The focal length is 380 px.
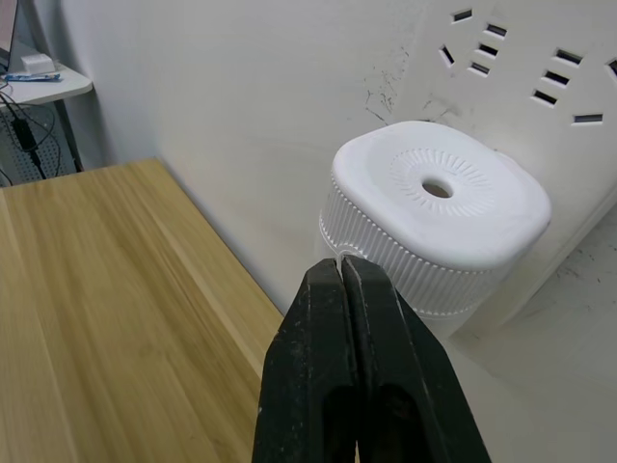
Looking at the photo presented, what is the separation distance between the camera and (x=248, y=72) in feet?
0.97

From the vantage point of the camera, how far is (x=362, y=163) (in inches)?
4.14

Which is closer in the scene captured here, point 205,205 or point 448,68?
point 448,68

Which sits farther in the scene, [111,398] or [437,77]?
[111,398]

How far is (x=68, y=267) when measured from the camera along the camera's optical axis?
1.267ft

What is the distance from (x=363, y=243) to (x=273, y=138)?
0.709 ft

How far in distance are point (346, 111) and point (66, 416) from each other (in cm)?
29.8

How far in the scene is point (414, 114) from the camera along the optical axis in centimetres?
15.6

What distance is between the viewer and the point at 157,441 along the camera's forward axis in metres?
0.28

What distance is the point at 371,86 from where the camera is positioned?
20.6cm

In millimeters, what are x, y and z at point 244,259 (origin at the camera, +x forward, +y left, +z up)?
(425, 73, -31)

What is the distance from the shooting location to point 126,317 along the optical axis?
1.153 ft

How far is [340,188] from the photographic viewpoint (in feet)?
0.33

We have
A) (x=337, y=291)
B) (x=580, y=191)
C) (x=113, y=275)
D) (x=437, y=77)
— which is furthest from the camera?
(x=113, y=275)

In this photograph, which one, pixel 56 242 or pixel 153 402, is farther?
pixel 56 242

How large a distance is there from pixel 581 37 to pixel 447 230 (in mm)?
69

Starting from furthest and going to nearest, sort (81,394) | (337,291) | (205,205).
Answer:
1. (205,205)
2. (81,394)
3. (337,291)

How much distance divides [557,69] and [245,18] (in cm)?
22.9

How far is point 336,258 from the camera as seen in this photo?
109 mm

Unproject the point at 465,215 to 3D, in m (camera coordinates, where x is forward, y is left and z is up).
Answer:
(0.101, -0.042, 0.005)

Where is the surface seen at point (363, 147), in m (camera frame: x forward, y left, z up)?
(0.112, -0.016, 0.025)

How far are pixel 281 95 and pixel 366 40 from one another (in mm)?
89

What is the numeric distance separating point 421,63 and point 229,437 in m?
0.28
